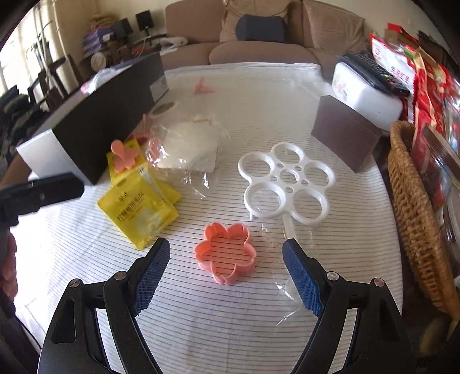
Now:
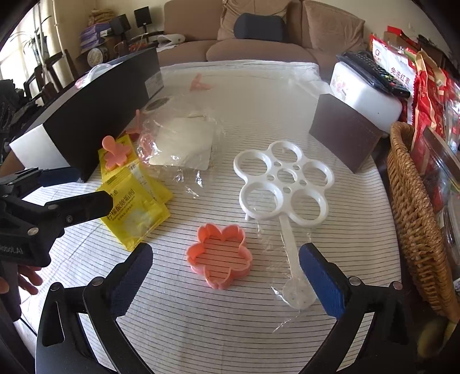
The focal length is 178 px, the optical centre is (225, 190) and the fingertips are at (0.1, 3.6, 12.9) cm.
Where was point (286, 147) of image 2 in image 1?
[288, 149]
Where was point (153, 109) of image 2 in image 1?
[159, 114]
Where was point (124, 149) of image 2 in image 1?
[132, 153]
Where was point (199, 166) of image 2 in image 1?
[206, 168]
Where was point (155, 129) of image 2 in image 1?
[162, 134]
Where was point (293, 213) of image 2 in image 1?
[295, 212]
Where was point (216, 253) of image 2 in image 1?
[222, 251]
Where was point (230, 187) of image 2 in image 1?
[235, 188]
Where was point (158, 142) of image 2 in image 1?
[166, 146]
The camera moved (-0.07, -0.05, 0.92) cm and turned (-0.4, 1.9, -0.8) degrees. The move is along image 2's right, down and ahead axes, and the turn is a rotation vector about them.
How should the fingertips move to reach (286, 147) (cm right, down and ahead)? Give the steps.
Same point in image 1: (288, 149)
Lens distortion: small
Corrected for the turn = (288, 149) rotated by (0.4, -1.9, 0.8) degrees = (282, 149)
Shift in x = 282 - 286 = -4 px, too small to triangulate
Estimated depth: about 20.8 cm
Right of the camera: about 7.6 cm
Down from the camera: about -5.4 cm
Offset = (right, down, depth) - fingertips = (7.6, -5.4, 20.8) - (0.1, 3.6, 12.9) = (7.5, -9.0, 7.9) cm
Is that point where the fingertips would close? no
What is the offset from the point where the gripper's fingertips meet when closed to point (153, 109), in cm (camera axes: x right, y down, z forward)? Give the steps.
Same point in image 1: (159, 114)
Lens distortion: too large to triangulate
Estimated depth: about 24.8 cm
Right of the camera: about -11.6 cm
Down from the camera: about -13.1 cm
Offset = (right, down, depth) - fingertips = (-11.6, -13.1, 24.8) - (0.1, 3.6, 12.9) = (-11.7, -16.7, 11.9) cm
Is that point where the fingertips would close? no
